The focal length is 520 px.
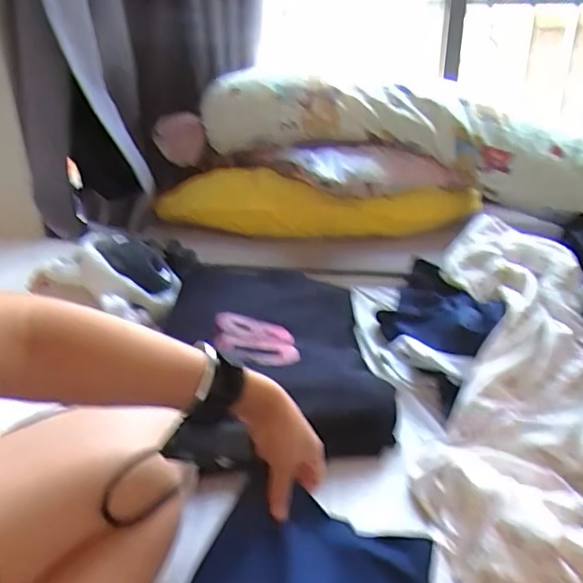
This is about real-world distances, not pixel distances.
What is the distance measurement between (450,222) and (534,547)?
0.743m

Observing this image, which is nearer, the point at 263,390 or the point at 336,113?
the point at 263,390

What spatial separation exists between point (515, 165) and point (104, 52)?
84.9 centimetres

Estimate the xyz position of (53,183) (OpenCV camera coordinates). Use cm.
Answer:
(-45.2, -20.4, 98.8)

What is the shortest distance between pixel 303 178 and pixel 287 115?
135 mm

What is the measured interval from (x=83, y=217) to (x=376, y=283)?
0.672m

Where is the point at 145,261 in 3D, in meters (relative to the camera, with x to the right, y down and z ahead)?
(-0.228, -0.047, 0.812)

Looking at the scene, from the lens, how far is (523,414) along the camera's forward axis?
0.547 m

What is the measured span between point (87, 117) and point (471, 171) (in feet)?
2.386

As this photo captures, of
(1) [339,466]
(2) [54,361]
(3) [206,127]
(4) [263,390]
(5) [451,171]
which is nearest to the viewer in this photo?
(2) [54,361]

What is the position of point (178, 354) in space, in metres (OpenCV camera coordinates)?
(-0.089, 0.049, 0.410)

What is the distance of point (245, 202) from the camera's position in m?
1.080

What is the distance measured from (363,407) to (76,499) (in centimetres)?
30.3

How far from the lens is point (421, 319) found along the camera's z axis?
0.778 meters

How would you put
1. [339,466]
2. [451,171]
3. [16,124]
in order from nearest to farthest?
1. [339,466]
2. [16,124]
3. [451,171]

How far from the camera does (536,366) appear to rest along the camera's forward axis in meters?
0.590

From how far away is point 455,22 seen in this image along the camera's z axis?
1.149m

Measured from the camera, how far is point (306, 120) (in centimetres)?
102.5

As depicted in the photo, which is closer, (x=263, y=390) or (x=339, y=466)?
(x=263, y=390)

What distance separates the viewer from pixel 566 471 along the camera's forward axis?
0.529 meters

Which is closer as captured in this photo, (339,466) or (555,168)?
(339,466)

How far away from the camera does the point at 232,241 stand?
1111 mm

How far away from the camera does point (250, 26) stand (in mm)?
1069
